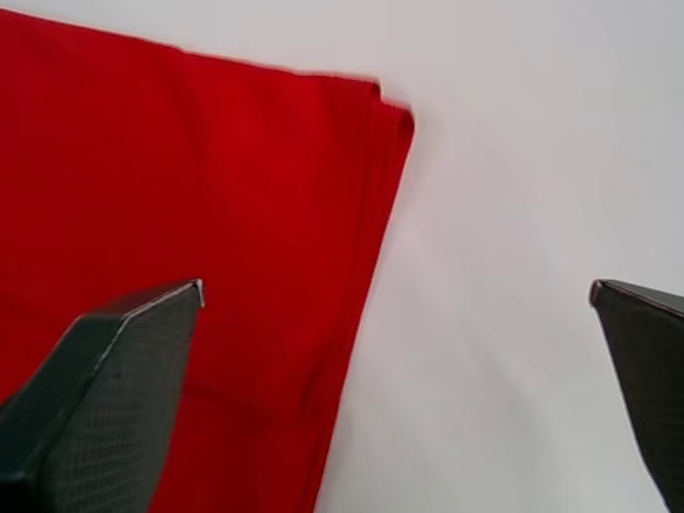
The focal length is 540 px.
how much behind the surface at <51, 395> is the surface at <160, 374>
Measure in cm. A rough figure will do. Number only.
2
Between the surface at <79, 42> and the surface at <484, 276>, which is further from where the shot was taken?
surface at <79, 42>
How far away from the viewer does the surface at <426, 242> sit (cm)? A rough figure will do. Number only.
17
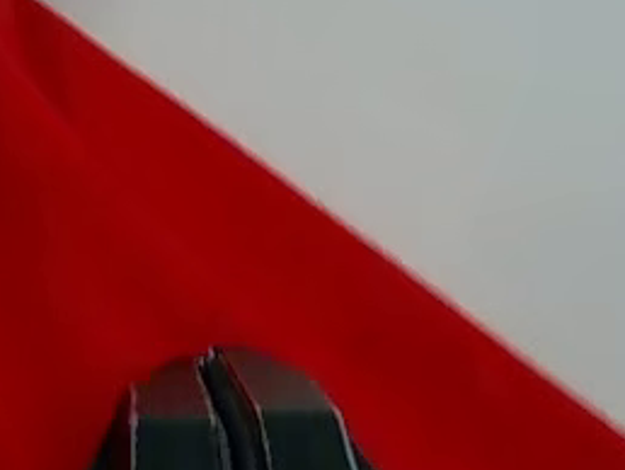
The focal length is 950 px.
how much behind the surface at <427, 434> is the surface at <144, 136>
Measure in cm. A rough figure will do. Number only.
3
How far away from the viewer does the surface at <187, 279> sit (cm)? A rough figure will do. Number only.
11
